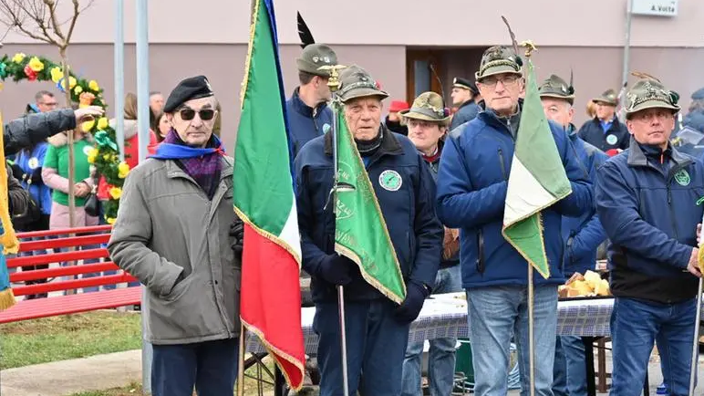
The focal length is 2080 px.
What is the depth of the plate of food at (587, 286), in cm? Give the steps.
Edges: (559, 287), (609, 284)
Actual size ≈ 30.9 cm
Size in pixels = sqrt((609 - 559)^2 + (287 - 284)^2) = 50 px
Depth = focal length * actual size / size in pixels = 2080 * 30.9 / 50 = 1285.4 cm
